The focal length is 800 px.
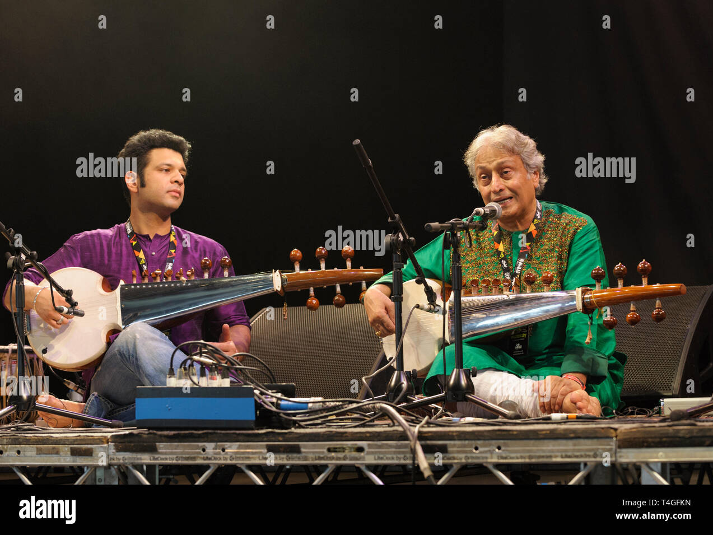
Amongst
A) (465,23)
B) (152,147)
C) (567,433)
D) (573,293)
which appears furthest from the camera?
(465,23)

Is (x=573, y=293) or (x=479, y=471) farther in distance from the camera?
(x=479, y=471)

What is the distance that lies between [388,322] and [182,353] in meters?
0.76

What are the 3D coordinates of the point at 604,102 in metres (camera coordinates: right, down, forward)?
(1.28, -0.85, 4.12)

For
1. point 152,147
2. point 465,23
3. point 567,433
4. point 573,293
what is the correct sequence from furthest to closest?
point 465,23
point 152,147
point 573,293
point 567,433

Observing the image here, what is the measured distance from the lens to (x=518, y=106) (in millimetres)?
4474

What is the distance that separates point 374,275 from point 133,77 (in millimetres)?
2290

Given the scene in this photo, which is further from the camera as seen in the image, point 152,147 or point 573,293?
point 152,147

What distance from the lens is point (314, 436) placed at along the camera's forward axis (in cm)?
195

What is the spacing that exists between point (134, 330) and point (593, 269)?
1.61 m

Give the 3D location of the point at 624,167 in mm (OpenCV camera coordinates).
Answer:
(1357, -508, 4041)

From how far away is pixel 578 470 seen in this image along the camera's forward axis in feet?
13.0

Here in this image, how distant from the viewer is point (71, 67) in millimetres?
4603

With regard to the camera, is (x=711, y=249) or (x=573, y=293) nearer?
(x=573, y=293)

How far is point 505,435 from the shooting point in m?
1.89

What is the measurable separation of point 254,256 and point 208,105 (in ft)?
3.01

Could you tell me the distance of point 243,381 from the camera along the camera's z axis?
7.60 ft

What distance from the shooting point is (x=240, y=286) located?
316cm

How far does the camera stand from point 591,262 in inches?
120

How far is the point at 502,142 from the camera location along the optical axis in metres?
3.21

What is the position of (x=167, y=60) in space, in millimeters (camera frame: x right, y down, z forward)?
(-1096, -1200, 4611)

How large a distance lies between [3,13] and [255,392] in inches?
141
